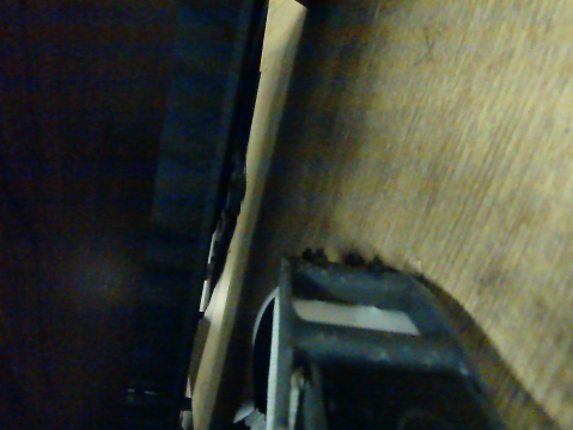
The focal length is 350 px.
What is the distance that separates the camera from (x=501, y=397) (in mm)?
64

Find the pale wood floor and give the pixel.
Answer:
(537, 149)

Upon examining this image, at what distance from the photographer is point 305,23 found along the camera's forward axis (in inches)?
9.02

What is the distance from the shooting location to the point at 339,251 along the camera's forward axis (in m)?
0.132

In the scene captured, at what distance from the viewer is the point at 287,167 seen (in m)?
0.220

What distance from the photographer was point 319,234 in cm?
15.3

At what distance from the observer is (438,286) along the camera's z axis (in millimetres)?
80
